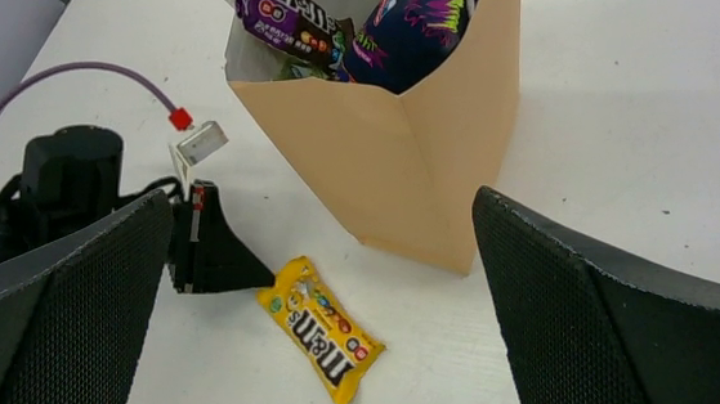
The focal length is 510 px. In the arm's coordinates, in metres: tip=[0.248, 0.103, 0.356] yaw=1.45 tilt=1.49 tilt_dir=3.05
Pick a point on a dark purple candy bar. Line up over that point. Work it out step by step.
Dark purple candy bar: at (285, 10)
Spot straight below the gripper: (460, 374)
Gap right in the picture ≈ -0.060 m
Gap up in the picture ≈ 0.193 m
Picture right, in the arm's axes = (cos(yaw), sin(yaw)) = (cos(1.45), sin(1.45)) = (0.121, 0.993)
Picture up, in the arm's axes = (-sin(yaw), cos(yaw)) = (-0.993, 0.121)
Move = gap right × picture right + gap up × picture up = -0.060 × (0.121, 0.993) + 0.193 × (-0.993, 0.121) = (-0.199, -0.036) m
Target = tip + move = (0.248, 0.103) + (-0.199, -0.036) = (0.049, 0.067) m
Distance to move = √((-0.199)² + (-0.036)²) = 0.202 m
Lined up before moving (within 0.02 m)? 0.202 ≥ 0.02, so no
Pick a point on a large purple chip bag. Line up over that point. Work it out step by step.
Large purple chip bag: at (433, 4)
Spot straight below the gripper: (460, 374)
Gap right in the picture ≈ 0.039 m (as if seen from straight overhead; perspective puts the point's pixel left of the landing spot)
Gap up in the picture ≈ 0.122 m
Picture right, in the arm's axes = (cos(yaw), sin(yaw)) = (cos(1.45), sin(1.45)) = (0.121, 0.993)
Picture up, in the arm's axes = (-sin(yaw), cos(yaw)) = (-0.993, 0.121)
Move = gap right × picture right + gap up × picture up = 0.039 × (0.121, 0.993) + 0.122 × (-0.993, 0.121) = (-0.116, 0.053) m
Target = tip + move = (0.248, 0.103) + (-0.116, 0.053) = (0.132, 0.156) m
Distance to move = √((-0.116)² + 0.053²) = 0.128 m
Lined up before moving (within 0.02 m)? 0.128 ≥ 0.02, so no
